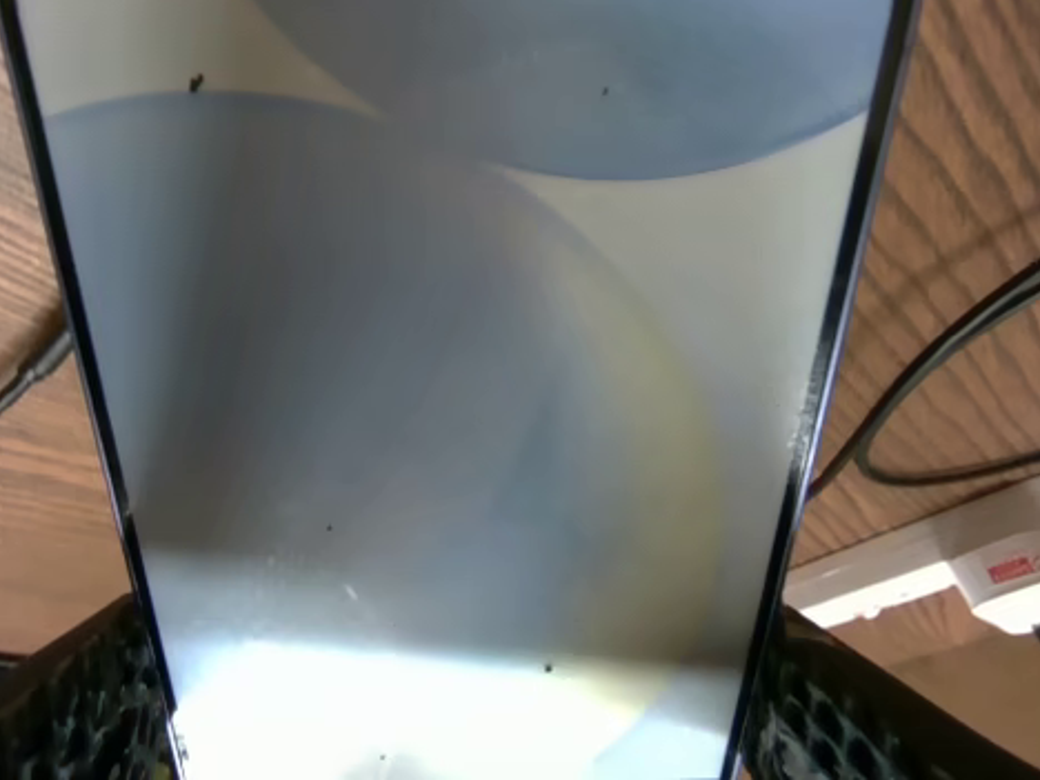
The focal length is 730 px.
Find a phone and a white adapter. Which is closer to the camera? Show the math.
Phone: at (458, 212), depth ≈ 6.2 cm
White adapter: at (987, 547), depth ≈ 34.7 cm
Depths: 6.2 < 34.7
Closer: phone
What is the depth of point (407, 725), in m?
0.086
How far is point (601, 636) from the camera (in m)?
0.080
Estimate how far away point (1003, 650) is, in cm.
64.9
